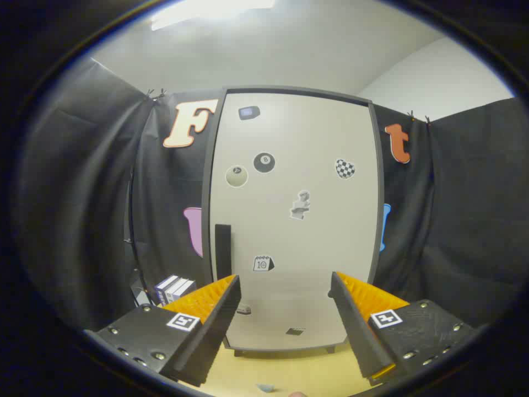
pixel (352, 88) rearward offset from the cabinet door at (316, 243): 1.69 metres.
pixel (431, 240) vs the dark vertical handle at (223, 251) closest: The dark vertical handle at (223, 251).
camera-to-pixel (313, 313) distance: 0.34 metres.
more remote of pixel (380, 111) and pixel (394, 93): Pixel (394, 93).
depth reading for pixel (291, 229): 0.34 metres.
pixel (284, 229) depth estimate: 0.34 metres.
